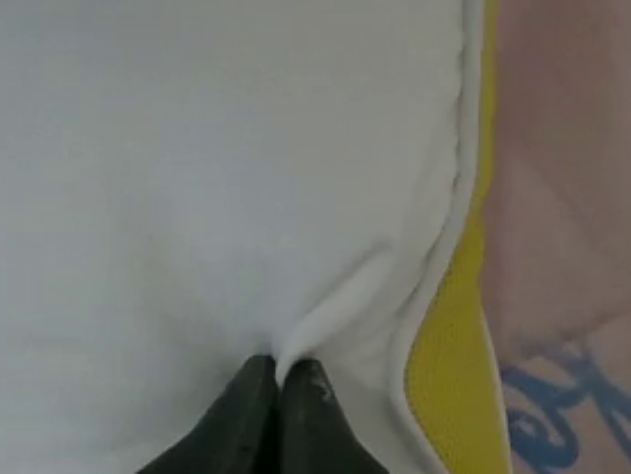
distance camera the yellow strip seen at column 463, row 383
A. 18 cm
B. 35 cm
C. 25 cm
A
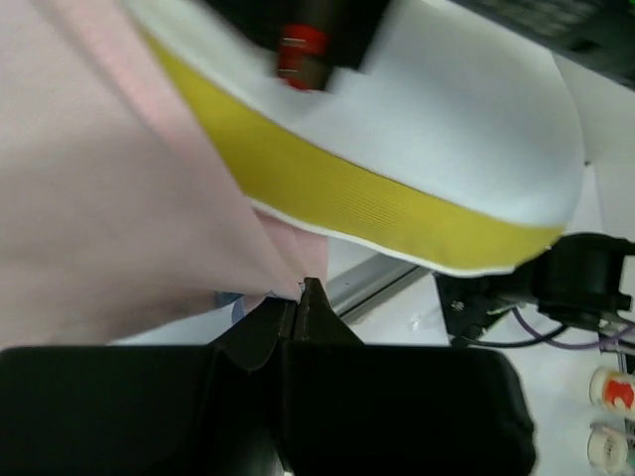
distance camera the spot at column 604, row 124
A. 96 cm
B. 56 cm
B
